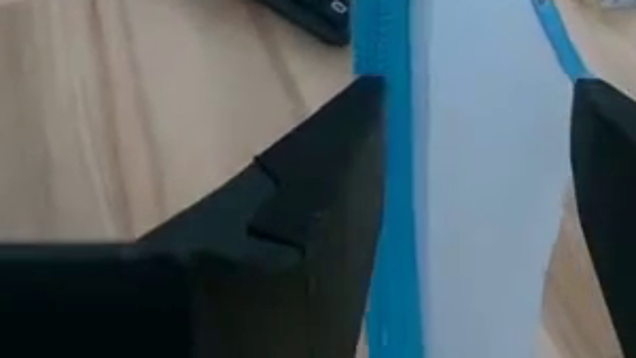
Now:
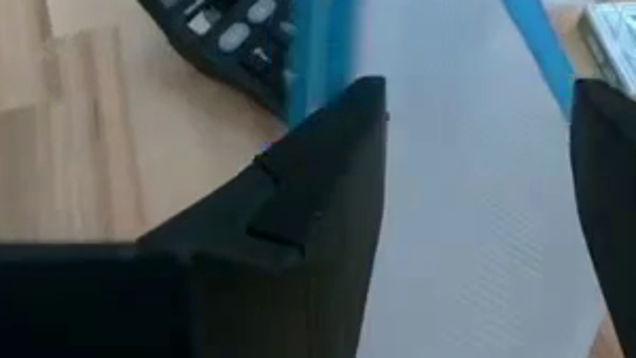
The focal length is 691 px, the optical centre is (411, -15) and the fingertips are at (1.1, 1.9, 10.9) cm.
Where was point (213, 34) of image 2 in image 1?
out of view
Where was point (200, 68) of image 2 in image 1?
out of view
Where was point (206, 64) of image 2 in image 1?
out of view
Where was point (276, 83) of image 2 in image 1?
out of view
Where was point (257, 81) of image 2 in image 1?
out of view
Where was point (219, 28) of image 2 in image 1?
out of view
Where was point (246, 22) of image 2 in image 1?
out of view
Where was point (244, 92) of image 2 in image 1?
out of view
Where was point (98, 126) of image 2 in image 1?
[96, 18]
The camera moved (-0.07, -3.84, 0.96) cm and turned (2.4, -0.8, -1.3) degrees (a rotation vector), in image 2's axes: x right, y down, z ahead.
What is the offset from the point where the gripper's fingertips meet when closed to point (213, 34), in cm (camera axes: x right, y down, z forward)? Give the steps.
Match in image 1: out of view, so can't triangulate
Estimated depth: about 33.0 cm
Right of the camera = (x - centre x) * depth / focal length = (213 - 411) * 33.0 / 691 = -9.5 cm
Down from the camera = (y - centre y) * depth / focal length = (34 - (-15)) * 33.0 / 691 = 2.3 cm
Offset = (right, down, depth) - fingertips = (-9.5, 2.3, 33.0) - (1.1, 1.9, 10.9) = (-10.6, 0.4, 22.1) cm
Would the fingertips close on that exact spot? no
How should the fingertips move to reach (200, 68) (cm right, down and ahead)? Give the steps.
Match in image 1: out of view, so can't triangulate
Estimated depth: about 33.6 cm
Right of the camera = (x - centre x) * depth / focal length = (200 - 411) * 33.6 / 691 = -10.3 cm
Down from the camera = (y - centre y) * depth / focal length = (68 - (-15)) * 33.6 / 691 = 4.0 cm
Offset = (right, down, depth) - fingertips = (-10.3, 4.0, 33.6) - (1.1, 1.9, 10.9) = (-11.4, 2.1, 22.7) cm
Would the fingertips close on that exact spot? no
